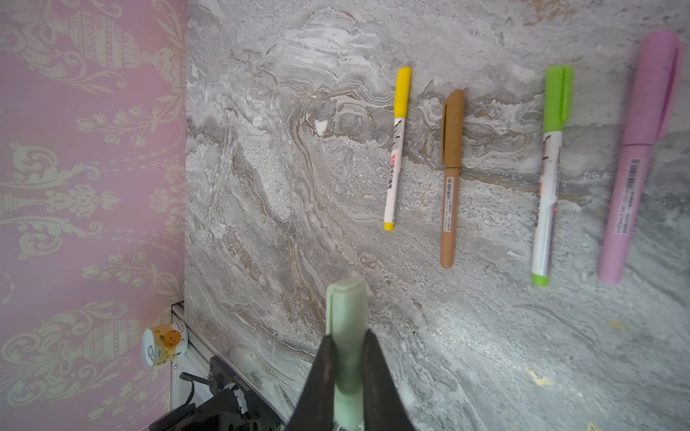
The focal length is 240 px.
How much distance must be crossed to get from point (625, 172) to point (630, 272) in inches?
2.34

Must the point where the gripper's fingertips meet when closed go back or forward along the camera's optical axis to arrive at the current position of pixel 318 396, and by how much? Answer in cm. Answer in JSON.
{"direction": "back", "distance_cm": 3.0}

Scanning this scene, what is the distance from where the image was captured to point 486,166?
19.5 centimetres

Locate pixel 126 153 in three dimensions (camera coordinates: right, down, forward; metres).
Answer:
(-0.448, -0.107, 0.490)

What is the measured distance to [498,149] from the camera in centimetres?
18.9

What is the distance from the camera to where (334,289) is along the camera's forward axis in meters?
0.089

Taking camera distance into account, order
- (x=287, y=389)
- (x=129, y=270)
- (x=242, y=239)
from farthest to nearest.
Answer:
(x=129, y=270) > (x=242, y=239) > (x=287, y=389)

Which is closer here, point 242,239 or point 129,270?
point 242,239

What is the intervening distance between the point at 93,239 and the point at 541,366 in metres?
0.704

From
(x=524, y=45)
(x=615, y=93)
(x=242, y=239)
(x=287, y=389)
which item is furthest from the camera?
(x=242, y=239)

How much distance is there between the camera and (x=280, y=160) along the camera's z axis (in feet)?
1.109

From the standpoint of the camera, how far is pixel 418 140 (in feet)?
0.739

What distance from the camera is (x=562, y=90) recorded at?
0.158 meters

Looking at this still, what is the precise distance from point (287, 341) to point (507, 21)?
0.407 meters

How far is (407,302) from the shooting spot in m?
0.238

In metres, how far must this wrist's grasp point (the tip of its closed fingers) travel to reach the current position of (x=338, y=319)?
0.016

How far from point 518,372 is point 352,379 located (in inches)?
6.83

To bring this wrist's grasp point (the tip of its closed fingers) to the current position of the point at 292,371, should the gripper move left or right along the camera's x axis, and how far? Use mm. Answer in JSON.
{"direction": "left", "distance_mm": 77}

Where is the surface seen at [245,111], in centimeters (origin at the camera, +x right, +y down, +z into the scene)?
(-16.0, -14.6, 38.1)

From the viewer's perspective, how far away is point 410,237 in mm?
234

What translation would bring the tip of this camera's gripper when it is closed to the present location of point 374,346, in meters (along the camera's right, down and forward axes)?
(0.011, -0.005, -0.009)

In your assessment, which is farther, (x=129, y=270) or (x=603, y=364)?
(x=129, y=270)

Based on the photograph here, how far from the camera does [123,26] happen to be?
0.462m

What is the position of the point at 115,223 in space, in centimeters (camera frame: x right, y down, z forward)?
(-47.2, 2.5, 49.2)

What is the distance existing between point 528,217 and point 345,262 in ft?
0.584

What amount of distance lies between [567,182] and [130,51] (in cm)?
71.0
